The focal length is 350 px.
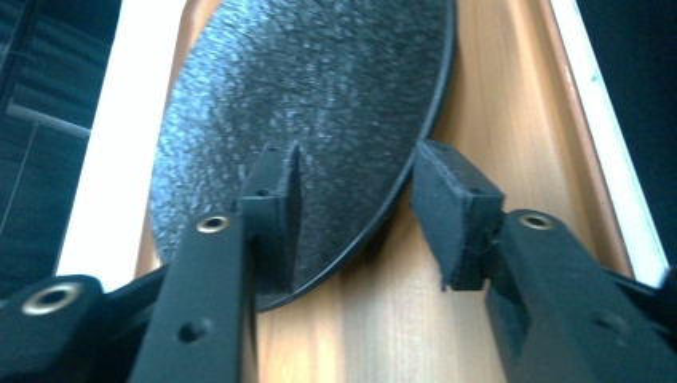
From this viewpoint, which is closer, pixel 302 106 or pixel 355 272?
pixel 355 272

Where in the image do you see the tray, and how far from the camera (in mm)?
(495,102), 120 mm

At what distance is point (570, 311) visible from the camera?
53 millimetres

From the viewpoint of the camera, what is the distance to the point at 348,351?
0.429 ft

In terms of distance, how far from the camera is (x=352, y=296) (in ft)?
0.447

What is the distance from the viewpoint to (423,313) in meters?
0.117

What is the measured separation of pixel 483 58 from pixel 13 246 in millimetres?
1864

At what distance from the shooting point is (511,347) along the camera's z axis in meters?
0.068

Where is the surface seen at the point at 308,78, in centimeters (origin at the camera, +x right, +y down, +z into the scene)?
(-1.5, -5.7, 17.5)

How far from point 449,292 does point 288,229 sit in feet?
0.208

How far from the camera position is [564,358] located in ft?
0.166

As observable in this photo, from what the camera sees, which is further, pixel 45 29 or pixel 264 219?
pixel 45 29

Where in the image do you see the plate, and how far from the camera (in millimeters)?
(320,102), 163 millimeters

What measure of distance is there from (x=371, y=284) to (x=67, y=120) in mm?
1882

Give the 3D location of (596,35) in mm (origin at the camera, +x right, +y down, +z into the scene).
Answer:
(78, -47, 104)

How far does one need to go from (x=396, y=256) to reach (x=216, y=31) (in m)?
0.207

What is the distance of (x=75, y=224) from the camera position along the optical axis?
395 mm

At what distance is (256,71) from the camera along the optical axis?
20.8 centimetres
